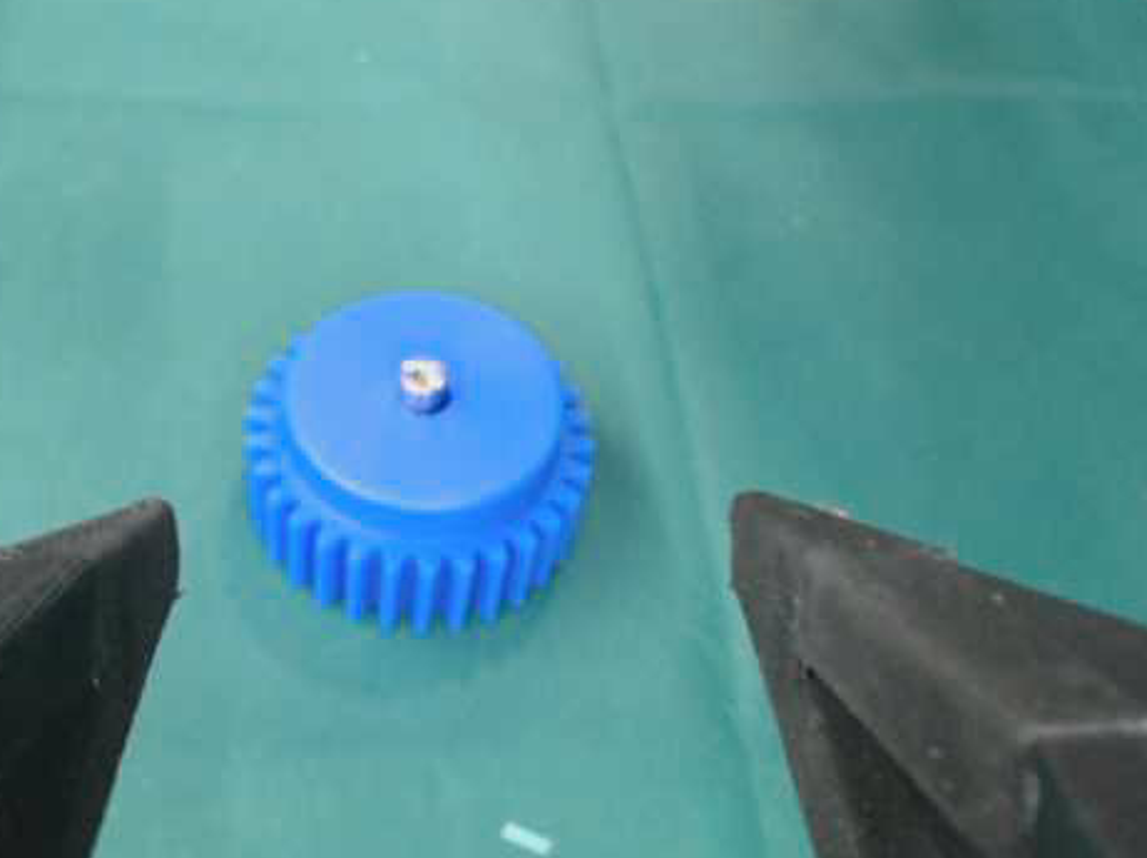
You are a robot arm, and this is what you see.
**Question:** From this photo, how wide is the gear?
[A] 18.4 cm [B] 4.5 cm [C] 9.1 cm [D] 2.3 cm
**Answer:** [C] 9.1 cm

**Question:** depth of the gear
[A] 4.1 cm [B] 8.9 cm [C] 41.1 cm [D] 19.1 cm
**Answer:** [C] 41.1 cm

